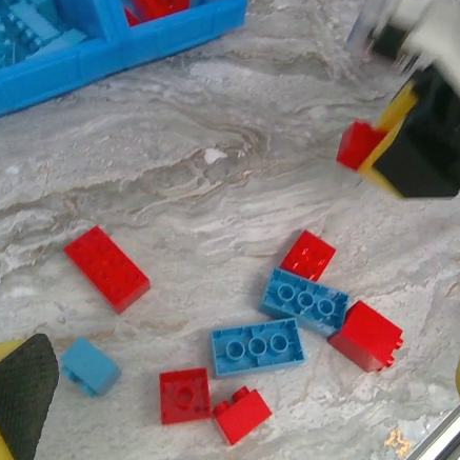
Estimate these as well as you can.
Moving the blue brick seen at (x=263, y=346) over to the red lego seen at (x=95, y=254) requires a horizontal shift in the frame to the left.
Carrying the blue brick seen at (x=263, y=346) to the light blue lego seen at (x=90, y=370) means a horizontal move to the left in the frame.
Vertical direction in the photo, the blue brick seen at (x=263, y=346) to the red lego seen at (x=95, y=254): up.
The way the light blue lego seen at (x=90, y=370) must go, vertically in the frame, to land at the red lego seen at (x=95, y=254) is up.
